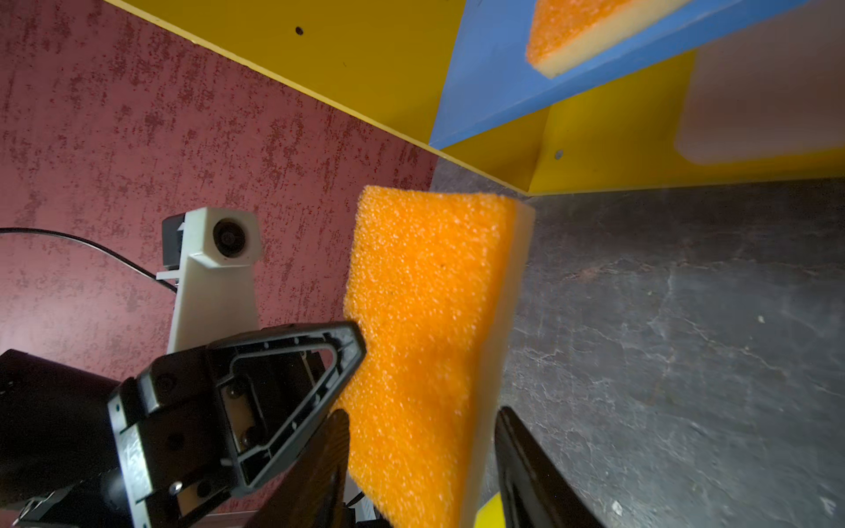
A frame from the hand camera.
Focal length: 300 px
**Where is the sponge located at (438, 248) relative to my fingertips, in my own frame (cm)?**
right by 0.9, then up by 4.6, then forward by 2.7

